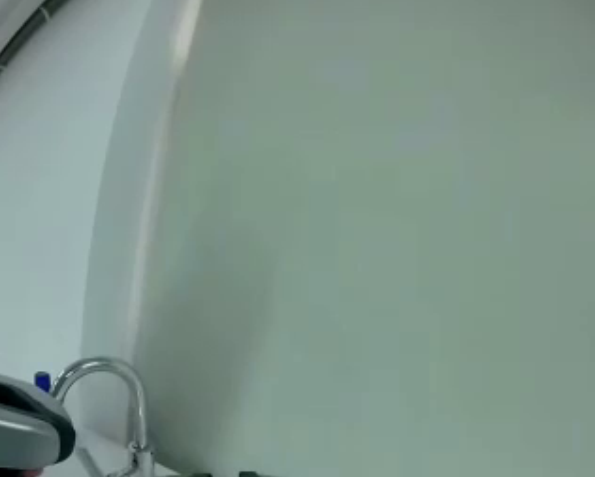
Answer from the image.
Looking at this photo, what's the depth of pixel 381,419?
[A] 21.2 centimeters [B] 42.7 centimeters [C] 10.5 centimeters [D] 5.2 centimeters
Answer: [B]
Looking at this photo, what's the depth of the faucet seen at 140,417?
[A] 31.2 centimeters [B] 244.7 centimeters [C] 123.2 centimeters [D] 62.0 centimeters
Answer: [A]
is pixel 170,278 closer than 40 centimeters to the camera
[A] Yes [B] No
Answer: [B]
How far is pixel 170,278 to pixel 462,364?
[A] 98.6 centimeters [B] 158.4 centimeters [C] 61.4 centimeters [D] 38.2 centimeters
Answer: [C]
